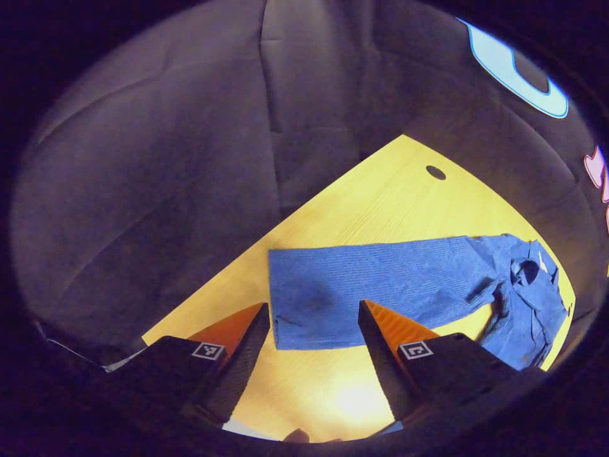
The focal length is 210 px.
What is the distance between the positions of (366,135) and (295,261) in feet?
1.618

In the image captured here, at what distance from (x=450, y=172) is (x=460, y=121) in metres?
0.159

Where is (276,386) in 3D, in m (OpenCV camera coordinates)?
(-0.037, 0.211, 0.169)

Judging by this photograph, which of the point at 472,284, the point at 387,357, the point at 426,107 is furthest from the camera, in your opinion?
the point at 426,107

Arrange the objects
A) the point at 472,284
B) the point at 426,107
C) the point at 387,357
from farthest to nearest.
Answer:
the point at 426,107 → the point at 472,284 → the point at 387,357

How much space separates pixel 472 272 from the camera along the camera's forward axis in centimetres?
24.6

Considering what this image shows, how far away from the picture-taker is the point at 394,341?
8.1 cm

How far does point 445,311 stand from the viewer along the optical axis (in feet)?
0.687

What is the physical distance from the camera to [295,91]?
1.318 feet

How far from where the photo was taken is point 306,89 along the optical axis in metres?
0.405

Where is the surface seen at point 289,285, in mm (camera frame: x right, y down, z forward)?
(-19, 83, 248)

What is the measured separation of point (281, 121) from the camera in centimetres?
47.2

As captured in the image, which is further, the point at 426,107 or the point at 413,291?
the point at 426,107

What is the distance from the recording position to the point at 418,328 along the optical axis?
0.090 m

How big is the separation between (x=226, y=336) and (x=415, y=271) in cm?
26.2

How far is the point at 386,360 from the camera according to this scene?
2.85 inches

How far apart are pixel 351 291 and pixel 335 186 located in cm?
21.8

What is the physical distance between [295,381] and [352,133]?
673mm

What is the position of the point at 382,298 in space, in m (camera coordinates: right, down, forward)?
(0.101, 0.103, 0.234)

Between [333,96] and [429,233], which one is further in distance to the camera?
[333,96]

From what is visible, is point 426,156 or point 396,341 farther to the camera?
point 426,156

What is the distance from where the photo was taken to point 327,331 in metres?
0.209

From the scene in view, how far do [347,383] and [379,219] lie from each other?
0.938 ft
